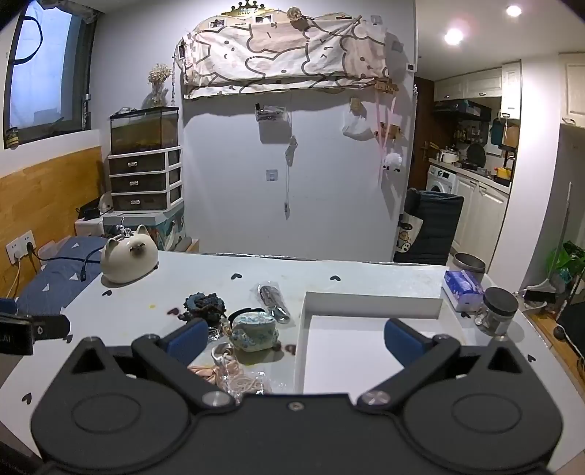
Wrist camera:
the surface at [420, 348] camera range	0.088 meters
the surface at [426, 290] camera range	0.667 meters
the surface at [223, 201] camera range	1.355 meters
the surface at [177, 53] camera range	0.978 meters
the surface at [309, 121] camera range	1.165 meters
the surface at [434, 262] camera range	1.543 meters
